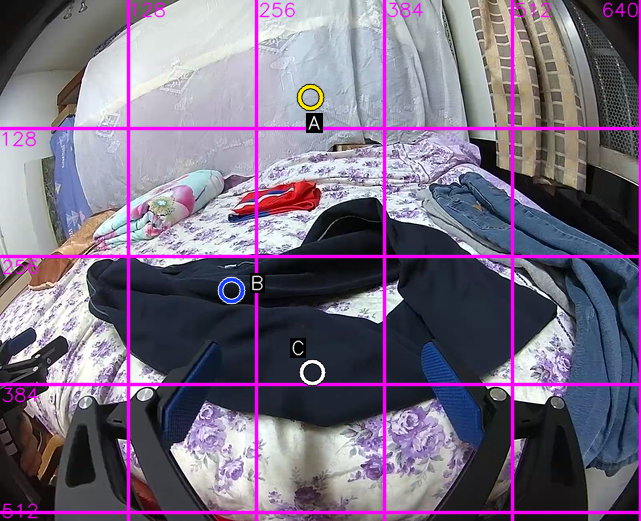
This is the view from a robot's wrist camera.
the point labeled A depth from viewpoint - 726 mm
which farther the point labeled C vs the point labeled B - The point labeled B
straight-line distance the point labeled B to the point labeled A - 807 mm
